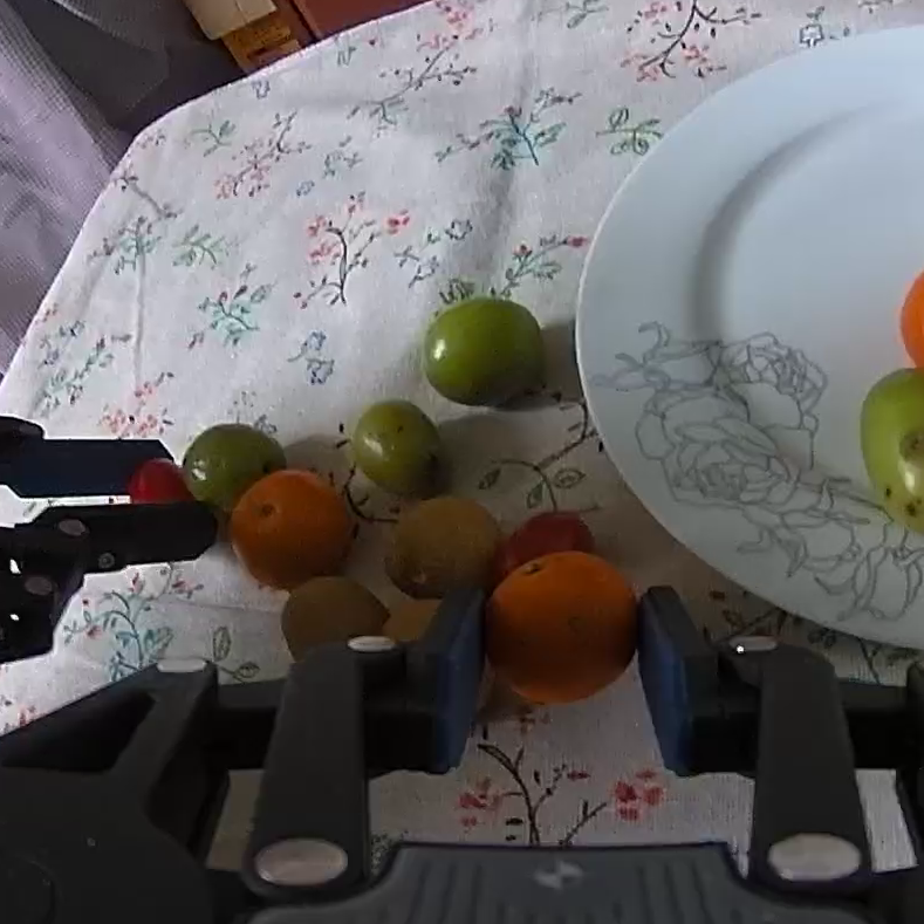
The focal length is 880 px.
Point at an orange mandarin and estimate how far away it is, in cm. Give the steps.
Position in the image: (560, 622)
Opposite edges: (562, 551), (562, 704)
Span in the image = 704 - 551 = 153 px
Physical span ≈ 2.5 cm
Depth = focal length · physical span / span in the image = 880 · 2.5 / 153 = 14.4 cm
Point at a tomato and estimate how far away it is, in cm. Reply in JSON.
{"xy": [156, 483], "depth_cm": 24.4}
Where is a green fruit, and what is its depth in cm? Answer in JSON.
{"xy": [923, 450], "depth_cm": 15.8}
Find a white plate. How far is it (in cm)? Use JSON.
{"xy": [755, 223], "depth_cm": 24.1}
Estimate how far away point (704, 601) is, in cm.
18.5
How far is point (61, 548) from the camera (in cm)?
19.2
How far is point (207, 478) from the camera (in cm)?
23.8
